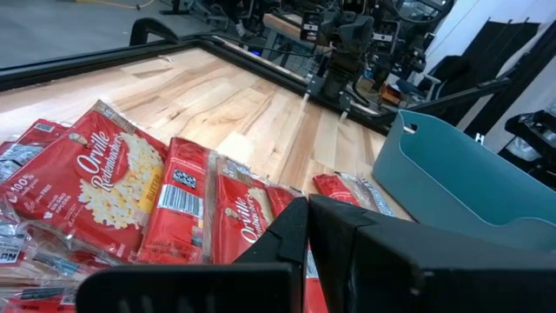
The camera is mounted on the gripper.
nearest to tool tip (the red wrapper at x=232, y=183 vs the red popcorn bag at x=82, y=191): The red popcorn bag.
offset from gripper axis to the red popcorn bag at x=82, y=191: Left by 6.3 inches, down by 1.6 inches.
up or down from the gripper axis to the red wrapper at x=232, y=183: Down.
